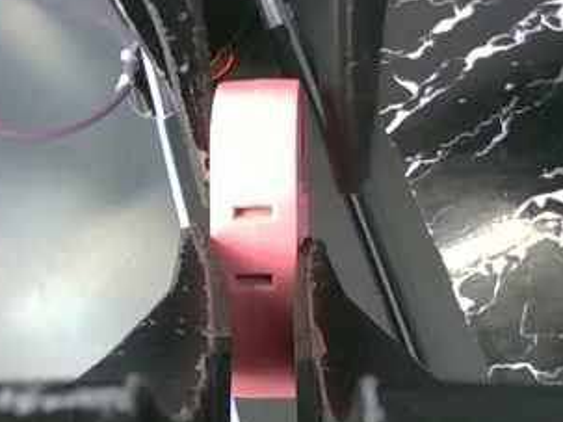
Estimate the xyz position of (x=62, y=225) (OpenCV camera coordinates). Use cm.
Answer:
(-18.5, 1.2, 61.6)

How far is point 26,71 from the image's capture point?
2.291 ft

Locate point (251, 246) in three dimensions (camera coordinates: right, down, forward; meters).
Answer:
(-0.005, 0.006, 0.133)

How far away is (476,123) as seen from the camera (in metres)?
0.449

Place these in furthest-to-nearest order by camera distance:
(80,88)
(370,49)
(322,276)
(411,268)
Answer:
(80,88), (411,268), (370,49), (322,276)

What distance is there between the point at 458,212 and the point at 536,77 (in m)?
0.095

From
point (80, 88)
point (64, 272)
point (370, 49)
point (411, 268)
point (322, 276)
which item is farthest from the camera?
point (80, 88)

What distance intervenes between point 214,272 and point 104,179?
0.501 meters

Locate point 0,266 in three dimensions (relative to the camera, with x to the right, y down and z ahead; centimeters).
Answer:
(-24.8, 4.8, 64.4)

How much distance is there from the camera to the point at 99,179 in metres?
0.606

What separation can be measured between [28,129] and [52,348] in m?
0.212

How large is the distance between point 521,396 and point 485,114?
434mm

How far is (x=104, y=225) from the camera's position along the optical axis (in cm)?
59.0

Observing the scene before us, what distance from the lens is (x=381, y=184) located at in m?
0.476

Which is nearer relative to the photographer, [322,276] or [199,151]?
[322,276]

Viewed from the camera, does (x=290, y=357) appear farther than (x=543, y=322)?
No

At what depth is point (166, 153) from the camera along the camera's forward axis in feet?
1.877

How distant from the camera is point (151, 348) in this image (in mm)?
90

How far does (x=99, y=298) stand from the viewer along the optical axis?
0.573 meters

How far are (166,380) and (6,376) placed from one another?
22.85 inches

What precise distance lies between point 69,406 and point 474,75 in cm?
44.7

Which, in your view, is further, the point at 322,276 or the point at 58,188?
the point at 58,188

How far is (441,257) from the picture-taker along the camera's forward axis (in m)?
0.443
